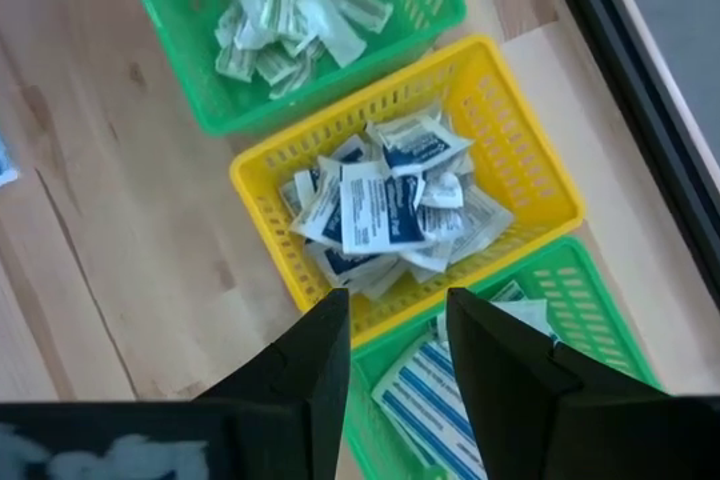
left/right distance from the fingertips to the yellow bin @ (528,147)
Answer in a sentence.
The left/right gap between the gripper fingers and the yellow bin @ (528,147) measures 76 millimetres to the right.
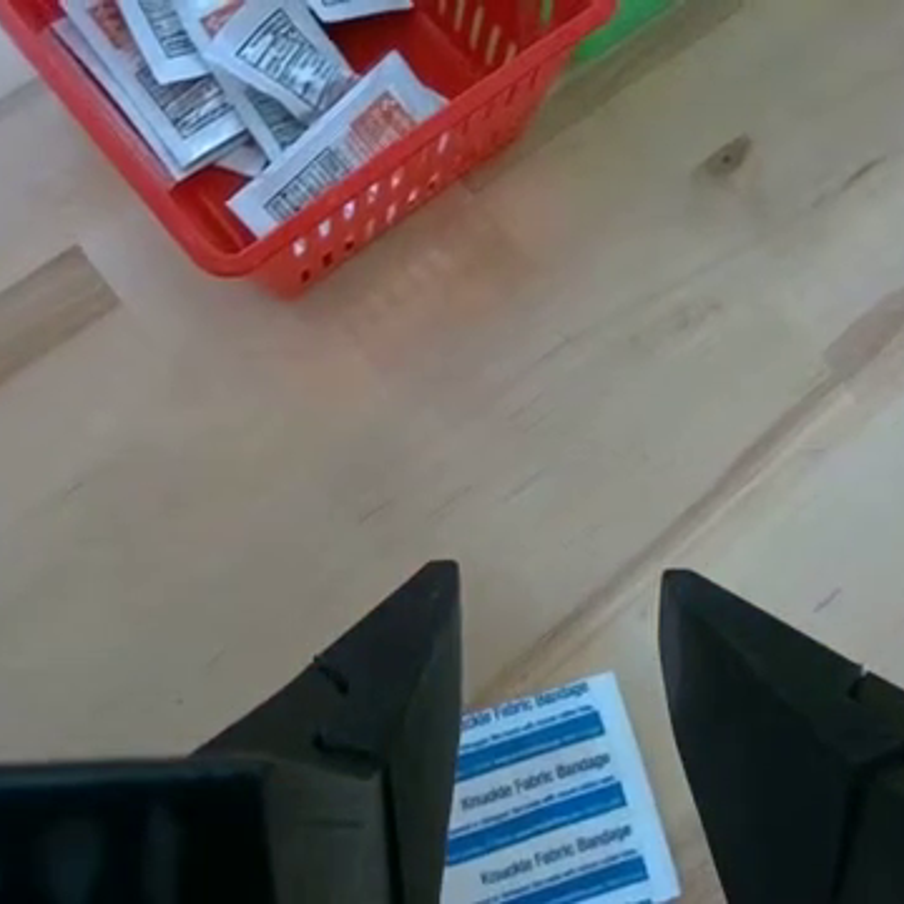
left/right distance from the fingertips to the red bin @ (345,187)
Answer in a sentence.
The left/right gap between the gripper fingers and the red bin @ (345,187) measures 43 millimetres to the left.
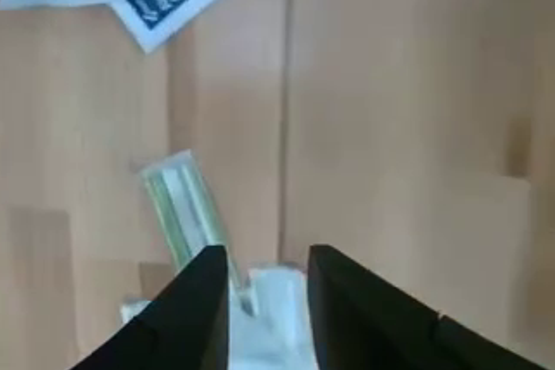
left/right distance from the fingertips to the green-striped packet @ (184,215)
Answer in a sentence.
The left/right gap between the gripper fingers and the green-striped packet @ (184,215) measures 27 millimetres to the left.
